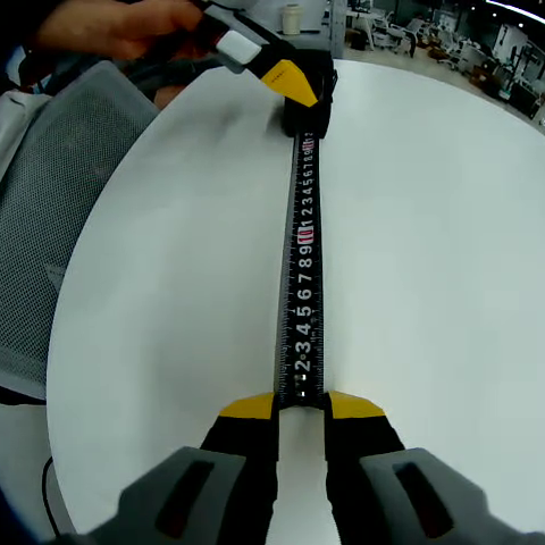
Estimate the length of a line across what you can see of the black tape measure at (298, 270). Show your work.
Actual span ~ 2.3 cm
Opposite edges: (283, 270), (321, 270)
Span in pixels = 321 - 283 = 38 px
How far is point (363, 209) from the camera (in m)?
0.174
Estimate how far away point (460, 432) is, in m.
0.112
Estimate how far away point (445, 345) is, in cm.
13.5
